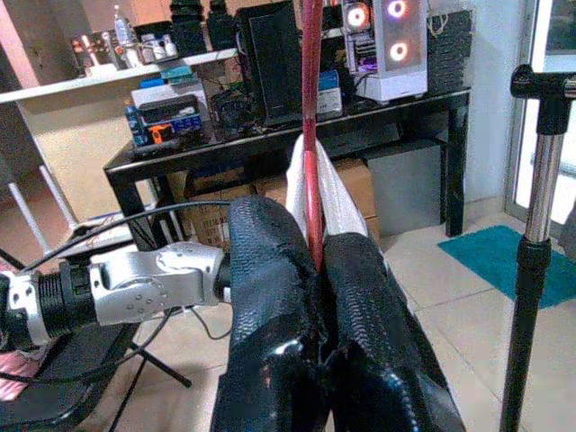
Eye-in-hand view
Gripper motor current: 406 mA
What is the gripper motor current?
The gripper motor current is 406 mA.
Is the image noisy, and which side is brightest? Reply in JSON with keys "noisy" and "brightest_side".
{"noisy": true, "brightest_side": "right"}
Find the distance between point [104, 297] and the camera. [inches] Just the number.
12.5
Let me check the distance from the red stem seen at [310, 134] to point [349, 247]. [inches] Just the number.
1.1
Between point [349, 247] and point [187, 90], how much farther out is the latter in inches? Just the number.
56.3
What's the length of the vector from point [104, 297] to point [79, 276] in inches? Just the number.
1.1
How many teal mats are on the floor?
There is one teal mat on the floor.
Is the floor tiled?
Yes, it is tiled.
